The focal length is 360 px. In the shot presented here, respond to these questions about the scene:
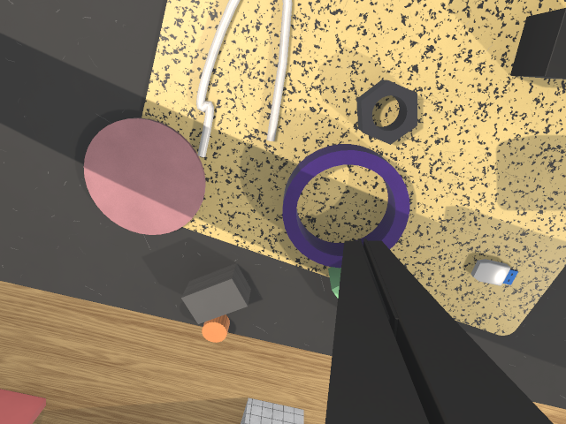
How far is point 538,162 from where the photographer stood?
283mm

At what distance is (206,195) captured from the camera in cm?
30.2

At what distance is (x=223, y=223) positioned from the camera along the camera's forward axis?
310 millimetres

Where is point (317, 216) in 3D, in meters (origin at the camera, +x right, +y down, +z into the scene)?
(0.030, 0.004, 0.306)

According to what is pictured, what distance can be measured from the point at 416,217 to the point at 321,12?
17.5 centimetres

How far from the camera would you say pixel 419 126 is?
0.906 ft

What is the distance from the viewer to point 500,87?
264 mm

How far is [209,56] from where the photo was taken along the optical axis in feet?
0.842

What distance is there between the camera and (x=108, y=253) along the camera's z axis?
327mm

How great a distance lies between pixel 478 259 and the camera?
1.037ft

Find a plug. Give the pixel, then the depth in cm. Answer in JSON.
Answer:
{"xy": [493, 272], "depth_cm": 31.2}

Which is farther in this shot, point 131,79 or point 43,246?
point 43,246

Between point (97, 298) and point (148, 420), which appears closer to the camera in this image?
point (97, 298)

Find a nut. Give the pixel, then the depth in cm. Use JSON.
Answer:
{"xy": [403, 116], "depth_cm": 26.0}

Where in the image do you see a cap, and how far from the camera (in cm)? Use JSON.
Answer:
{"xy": [216, 329], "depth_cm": 33.5}

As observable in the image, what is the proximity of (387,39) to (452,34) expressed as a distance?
4.5 centimetres

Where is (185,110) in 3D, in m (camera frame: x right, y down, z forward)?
(-0.075, -0.078, 0.277)

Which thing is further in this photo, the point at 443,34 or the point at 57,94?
the point at 57,94

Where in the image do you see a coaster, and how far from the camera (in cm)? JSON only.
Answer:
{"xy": [144, 176], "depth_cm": 29.3}

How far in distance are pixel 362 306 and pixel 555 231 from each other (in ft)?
1.029

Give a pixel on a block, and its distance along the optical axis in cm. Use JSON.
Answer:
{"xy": [217, 293], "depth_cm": 30.8}
